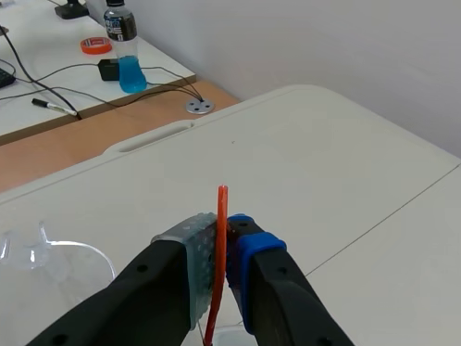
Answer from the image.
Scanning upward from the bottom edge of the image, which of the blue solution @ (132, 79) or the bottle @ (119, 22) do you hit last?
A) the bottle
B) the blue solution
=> A
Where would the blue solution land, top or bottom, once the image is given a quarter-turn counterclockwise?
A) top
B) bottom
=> B
